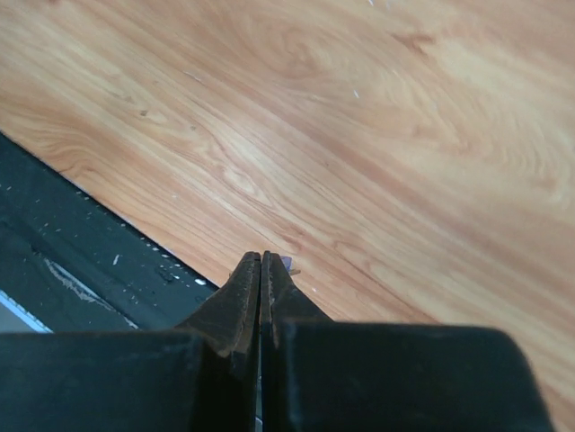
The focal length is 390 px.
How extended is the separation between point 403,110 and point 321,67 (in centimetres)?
5.7

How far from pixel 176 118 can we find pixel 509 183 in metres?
0.21

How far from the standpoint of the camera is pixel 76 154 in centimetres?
28.6

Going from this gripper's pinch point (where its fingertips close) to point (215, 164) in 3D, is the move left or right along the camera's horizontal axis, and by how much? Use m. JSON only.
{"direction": "left", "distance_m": 0.034}

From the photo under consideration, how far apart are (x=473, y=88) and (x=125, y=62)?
0.23m

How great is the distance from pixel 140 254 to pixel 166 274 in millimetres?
26

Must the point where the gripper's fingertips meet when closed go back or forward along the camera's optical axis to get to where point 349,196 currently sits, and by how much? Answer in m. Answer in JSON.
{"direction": "forward", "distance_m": 0.101}

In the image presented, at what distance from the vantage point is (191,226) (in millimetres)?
275

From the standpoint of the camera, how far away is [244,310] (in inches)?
3.45

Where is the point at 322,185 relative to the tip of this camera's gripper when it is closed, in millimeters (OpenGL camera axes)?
(38, 37, -104)

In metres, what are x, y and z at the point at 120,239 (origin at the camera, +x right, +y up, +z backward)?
(-0.127, -0.018, -0.286)

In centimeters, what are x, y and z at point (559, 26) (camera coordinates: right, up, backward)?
(14.6, 10.2, -21.5)

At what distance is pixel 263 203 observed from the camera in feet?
0.86

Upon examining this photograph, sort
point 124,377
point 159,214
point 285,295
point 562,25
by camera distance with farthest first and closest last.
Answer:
point 159,214 > point 562,25 > point 285,295 > point 124,377

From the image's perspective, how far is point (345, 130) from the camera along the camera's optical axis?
24.5 cm

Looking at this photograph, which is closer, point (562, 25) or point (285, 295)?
point (285, 295)

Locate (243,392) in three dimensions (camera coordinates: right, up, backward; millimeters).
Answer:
(-7, -26, -56)

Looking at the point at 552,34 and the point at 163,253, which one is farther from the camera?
the point at 163,253

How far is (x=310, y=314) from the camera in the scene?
0.09 metres

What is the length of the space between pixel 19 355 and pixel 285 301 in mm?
66

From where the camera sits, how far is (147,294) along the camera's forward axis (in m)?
0.29

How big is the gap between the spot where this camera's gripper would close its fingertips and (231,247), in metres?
0.12

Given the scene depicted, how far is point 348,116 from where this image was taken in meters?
0.24

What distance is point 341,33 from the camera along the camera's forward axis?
23.7 centimetres

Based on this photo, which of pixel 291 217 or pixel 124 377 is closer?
pixel 124 377

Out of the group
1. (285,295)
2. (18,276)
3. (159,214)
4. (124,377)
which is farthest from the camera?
(18,276)

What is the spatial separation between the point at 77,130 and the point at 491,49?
0.28 meters
